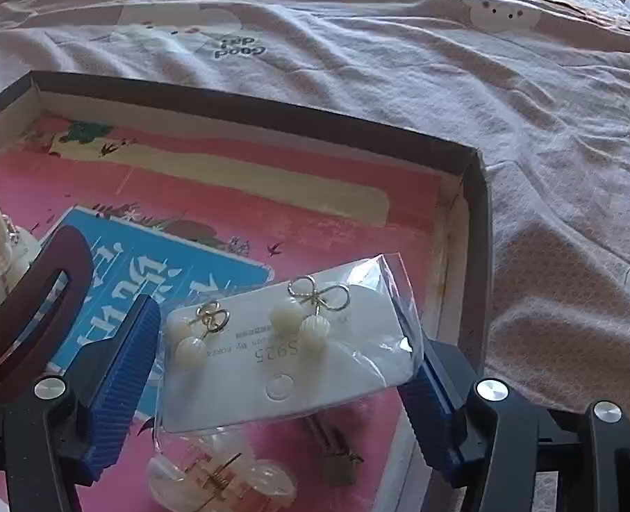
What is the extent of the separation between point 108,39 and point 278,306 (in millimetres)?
375

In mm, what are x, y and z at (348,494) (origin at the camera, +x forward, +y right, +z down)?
(133, 14, 84)

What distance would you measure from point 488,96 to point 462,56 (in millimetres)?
62

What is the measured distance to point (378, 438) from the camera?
14.8 centimetres

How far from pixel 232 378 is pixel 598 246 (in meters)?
0.206

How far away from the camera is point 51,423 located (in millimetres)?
65

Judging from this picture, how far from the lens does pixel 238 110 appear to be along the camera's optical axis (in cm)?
22.2

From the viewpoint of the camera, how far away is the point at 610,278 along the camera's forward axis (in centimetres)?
17.0

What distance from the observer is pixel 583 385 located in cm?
15.3

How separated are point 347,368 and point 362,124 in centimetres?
14.5

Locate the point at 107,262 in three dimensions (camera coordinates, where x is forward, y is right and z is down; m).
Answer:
(0.184, -0.097, 0.005)

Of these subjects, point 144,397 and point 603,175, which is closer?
point 144,397

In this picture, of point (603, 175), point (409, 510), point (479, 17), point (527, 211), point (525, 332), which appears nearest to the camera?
point (409, 510)

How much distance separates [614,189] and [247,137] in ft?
0.792

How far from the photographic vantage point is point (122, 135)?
0.246 metres

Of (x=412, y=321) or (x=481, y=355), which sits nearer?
(x=412, y=321)

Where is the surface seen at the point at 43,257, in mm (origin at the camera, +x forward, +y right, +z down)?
(153, -113, 4)

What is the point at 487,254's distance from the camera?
155mm

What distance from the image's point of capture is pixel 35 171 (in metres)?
0.221

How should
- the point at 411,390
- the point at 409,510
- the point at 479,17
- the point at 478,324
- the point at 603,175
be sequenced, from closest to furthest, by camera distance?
the point at 411,390 → the point at 409,510 → the point at 478,324 → the point at 603,175 → the point at 479,17

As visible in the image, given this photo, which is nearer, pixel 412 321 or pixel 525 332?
pixel 412 321

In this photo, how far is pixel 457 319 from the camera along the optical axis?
16.1cm

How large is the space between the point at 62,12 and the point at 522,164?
50.9 cm
